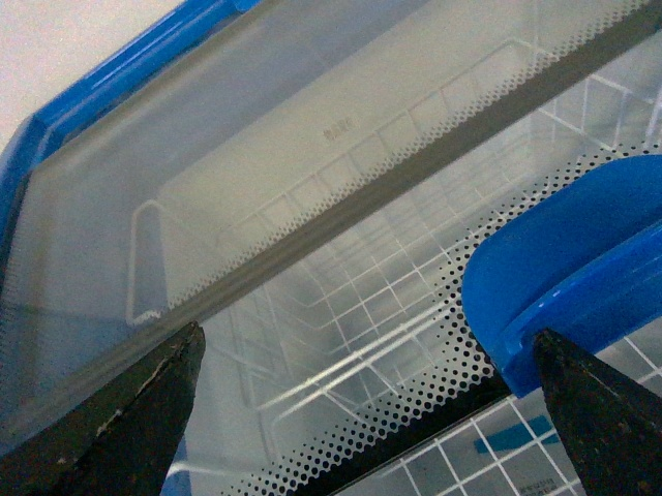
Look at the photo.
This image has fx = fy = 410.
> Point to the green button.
No green button in view, so I can't say.
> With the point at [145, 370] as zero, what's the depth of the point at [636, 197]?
0.023 metres.
